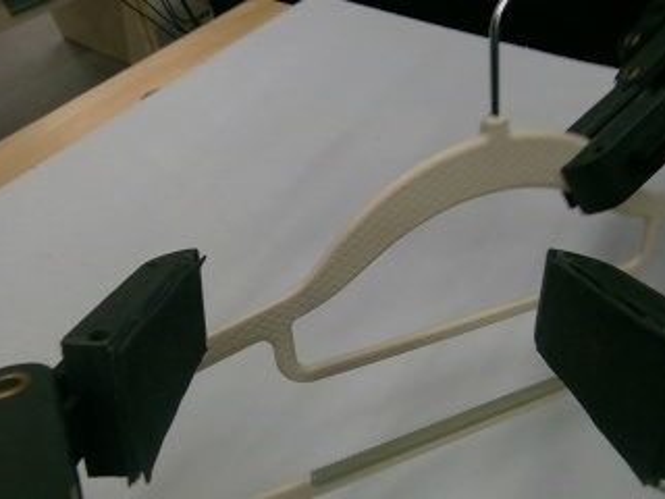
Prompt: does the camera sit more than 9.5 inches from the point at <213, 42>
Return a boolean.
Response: true

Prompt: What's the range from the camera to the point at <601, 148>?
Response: 5.7 inches

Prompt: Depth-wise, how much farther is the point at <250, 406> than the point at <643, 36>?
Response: 2.5 inches

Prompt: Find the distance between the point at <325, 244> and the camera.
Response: 12.1 inches

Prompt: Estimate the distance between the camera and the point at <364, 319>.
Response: 10.7 inches

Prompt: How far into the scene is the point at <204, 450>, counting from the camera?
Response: 8.9 inches

